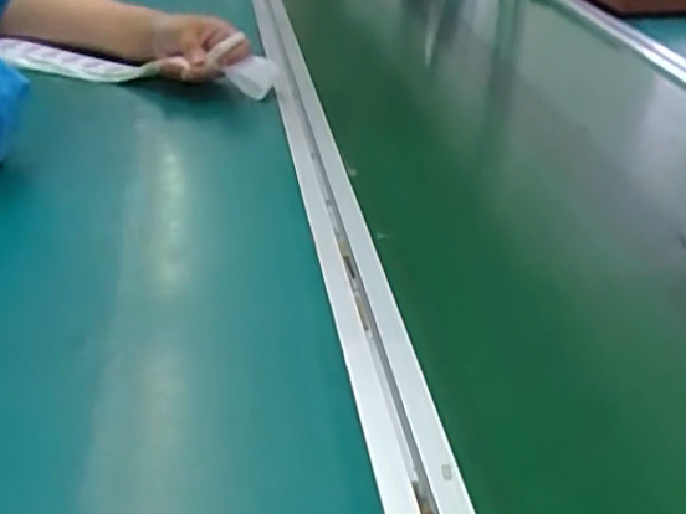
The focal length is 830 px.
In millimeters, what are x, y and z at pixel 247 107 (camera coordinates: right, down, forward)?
(-99, -157, 890)

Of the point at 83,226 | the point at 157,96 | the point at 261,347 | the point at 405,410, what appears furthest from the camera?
the point at 157,96

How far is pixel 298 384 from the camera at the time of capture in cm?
77.9

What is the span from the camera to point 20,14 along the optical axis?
113.3cm

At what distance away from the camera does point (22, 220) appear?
609mm

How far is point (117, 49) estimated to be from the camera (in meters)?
0.99

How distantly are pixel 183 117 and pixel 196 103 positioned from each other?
50 mm

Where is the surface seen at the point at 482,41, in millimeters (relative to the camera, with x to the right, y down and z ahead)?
(397, -612, 2345)

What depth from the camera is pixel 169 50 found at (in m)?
0.86

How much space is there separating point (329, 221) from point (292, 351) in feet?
0.58

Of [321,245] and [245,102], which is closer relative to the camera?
[321,245]

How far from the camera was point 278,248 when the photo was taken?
83.6 centimetres

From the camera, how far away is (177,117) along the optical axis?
0.82 meters

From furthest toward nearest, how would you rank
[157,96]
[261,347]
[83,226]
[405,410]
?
1. [157,96]
2. [261,347]
3. [83,226]
4. [405,410]

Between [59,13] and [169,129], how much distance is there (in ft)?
1.12

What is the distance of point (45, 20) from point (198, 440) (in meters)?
0.60

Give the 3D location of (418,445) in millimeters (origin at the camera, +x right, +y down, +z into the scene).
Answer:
(37, 92, 403)

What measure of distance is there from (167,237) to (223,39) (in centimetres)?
31.9

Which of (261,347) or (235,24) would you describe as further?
(235,24)

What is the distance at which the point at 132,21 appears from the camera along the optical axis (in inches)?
37.32

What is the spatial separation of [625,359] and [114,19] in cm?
65.8

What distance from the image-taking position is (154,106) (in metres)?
0.83
